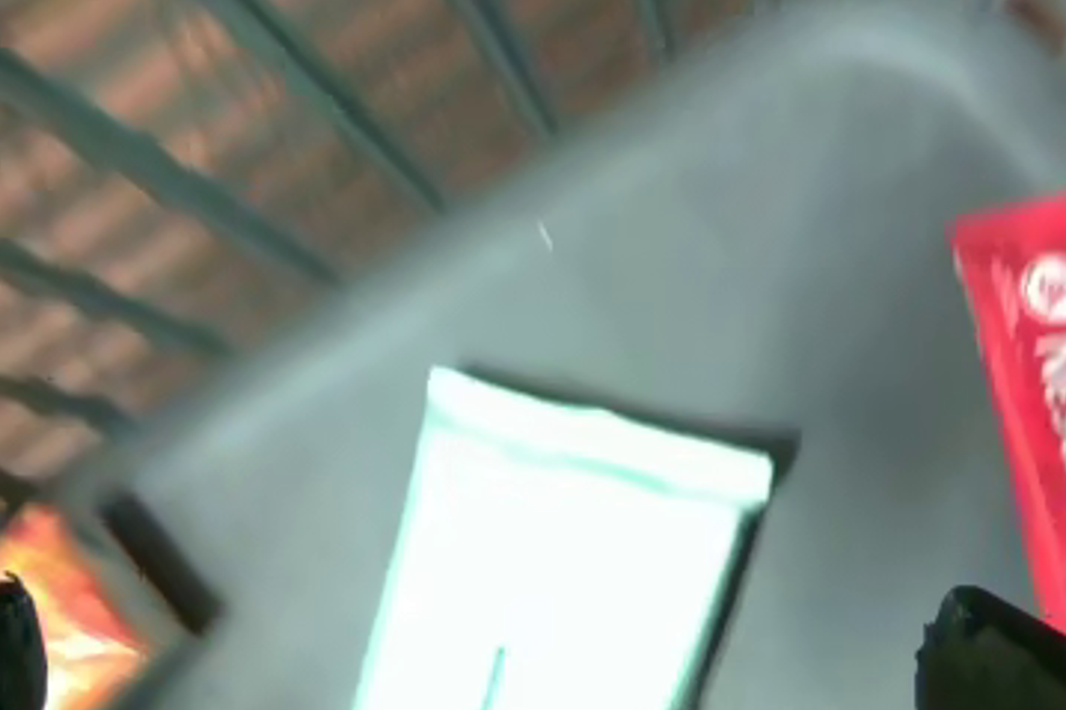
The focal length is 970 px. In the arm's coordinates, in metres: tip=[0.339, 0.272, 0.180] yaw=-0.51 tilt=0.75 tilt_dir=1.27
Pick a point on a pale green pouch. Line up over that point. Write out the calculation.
Pale green pouch: at (583, 509)
Where the gripper would land: (599, 593)
Offset right in the picture: about -0.004 m
Offset up in the picture: about 0.022 m
Picture right, in the arm's axes = (cos(yaw), sin(yaw)) = (cos(-0.51), sin(-0.51)) = (0.873, -0.488)
Picture up, in the arm's axes = (-sin(yaw), cos(yaw)) = (0.488, 0.873)
Move = offset right * picture right + offset up * picture up = -0.004 * (0.873, -0.488) + 0.022 * (0.488, 0.873) = (0.007, 0.021) m
Goal = tip + move = (0.339, 0.272) + (0.007, 0.021) = (0.346, 0.293) m
Length of the move = sqrt(0.007^2 + 0.021^2) = 0.022 m
Lined up before the move (within 0.02 m)? 0.022 >= 0.02, so no
